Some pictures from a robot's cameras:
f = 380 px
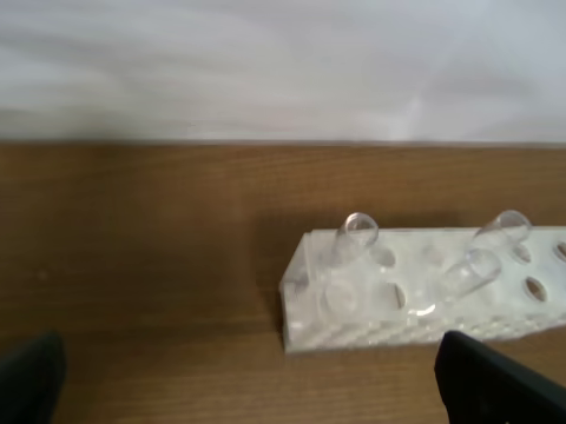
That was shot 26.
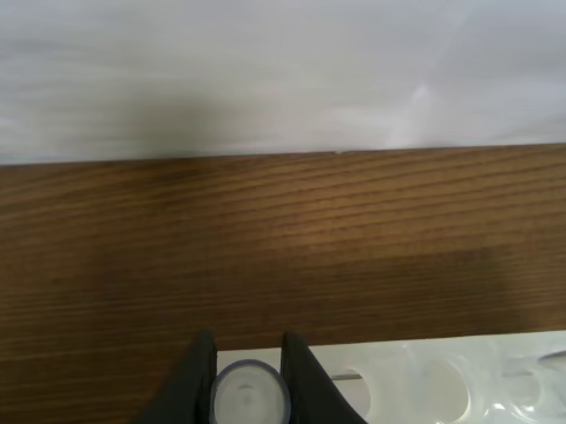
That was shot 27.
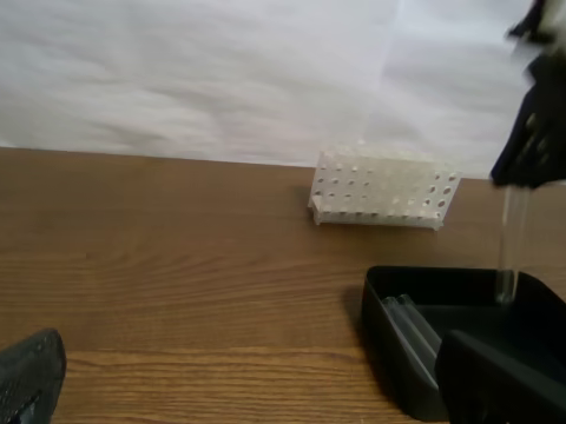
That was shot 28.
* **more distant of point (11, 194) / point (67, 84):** point (67, 84)
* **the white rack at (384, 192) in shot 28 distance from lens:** 50.2 centimeters
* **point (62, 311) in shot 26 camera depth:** 26.4 centimeters
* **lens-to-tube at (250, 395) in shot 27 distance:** 7.6 centimeters
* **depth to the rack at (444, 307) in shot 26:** 23.2 centimeters
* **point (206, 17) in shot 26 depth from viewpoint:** 25.6 centimeters
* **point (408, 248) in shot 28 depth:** 49.0 centimeters
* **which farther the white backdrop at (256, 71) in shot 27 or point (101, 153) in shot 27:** point (101, 153) in shot 27
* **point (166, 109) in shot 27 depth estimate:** 22.5 centimeters
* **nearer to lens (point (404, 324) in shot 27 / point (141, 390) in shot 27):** point (141, 390) in shot 27
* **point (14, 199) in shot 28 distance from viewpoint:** 43.4 centimeters
